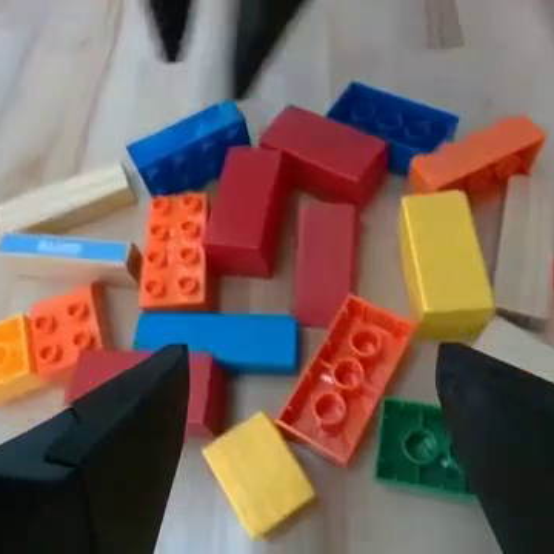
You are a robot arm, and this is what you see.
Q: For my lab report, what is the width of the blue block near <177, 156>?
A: approx. 35 mm
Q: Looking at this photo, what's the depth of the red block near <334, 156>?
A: approx. 248 mm
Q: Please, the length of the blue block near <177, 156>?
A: approx. 61 mm
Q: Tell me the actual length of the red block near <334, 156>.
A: approx. 67 mm
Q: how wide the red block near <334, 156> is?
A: approx. 37 mm
